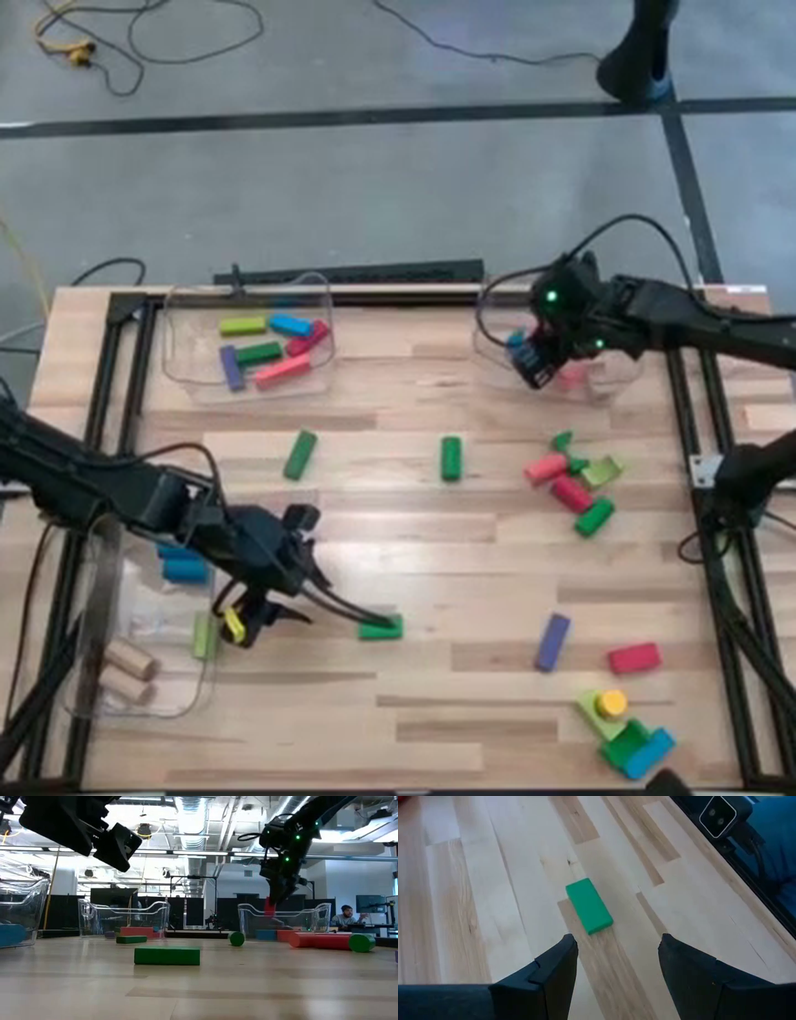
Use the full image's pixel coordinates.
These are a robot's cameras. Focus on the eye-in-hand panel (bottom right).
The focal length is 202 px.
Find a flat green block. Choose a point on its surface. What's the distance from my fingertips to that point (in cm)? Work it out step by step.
Where the fingertips would meet: pixel (617, 945), depth ≈ 11.0 cm
Flat green block: pixel (589, 906), depth ≈ 21.9 cm
Forward = object depth - fingertip depth = 21.9 - 11.0 = 10.9 cm
Right of the fingertips ≈ -2.1 cm
Down from the fingertips ≈ -2.3 cm
Distance = sqrt(forward^2 + right^2 + down^2) = sqrt(10.9^2 + (-2.1)^2 + (-2.3)^2) = 11.3 cm
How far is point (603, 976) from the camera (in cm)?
20.1
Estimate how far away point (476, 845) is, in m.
0.265
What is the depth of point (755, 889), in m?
0.252
